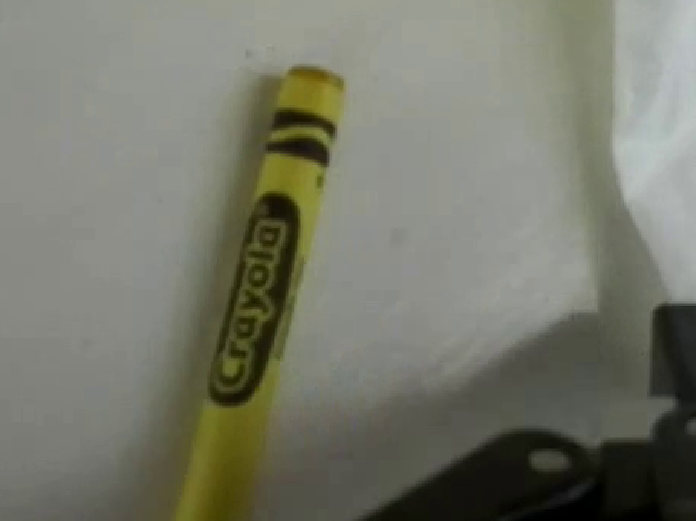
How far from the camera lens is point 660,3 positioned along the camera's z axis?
0.180 m

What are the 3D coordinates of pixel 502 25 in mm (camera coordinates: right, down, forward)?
(25, -38, 176)

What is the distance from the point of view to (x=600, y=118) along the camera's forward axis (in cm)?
17.9

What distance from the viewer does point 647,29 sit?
180 mm

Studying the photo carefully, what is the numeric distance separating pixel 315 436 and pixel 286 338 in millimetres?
15

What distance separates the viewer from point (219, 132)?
163 millimetres

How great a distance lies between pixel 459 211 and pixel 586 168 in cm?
2.3

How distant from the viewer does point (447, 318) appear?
0.555 feet

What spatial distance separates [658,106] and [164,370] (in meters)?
0.088

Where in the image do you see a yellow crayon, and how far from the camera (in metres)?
(253, 320), 0.154 metres

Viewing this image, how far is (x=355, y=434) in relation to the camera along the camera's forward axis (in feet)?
0.538

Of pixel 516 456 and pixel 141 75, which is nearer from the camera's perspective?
pixel 516 456

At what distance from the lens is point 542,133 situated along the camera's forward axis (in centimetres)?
17.6

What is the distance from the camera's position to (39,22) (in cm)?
15.8

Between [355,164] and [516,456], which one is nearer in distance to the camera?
[516,456]

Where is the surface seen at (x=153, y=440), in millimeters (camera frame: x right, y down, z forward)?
(-26, 24, 157)

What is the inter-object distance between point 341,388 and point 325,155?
1.33 inches
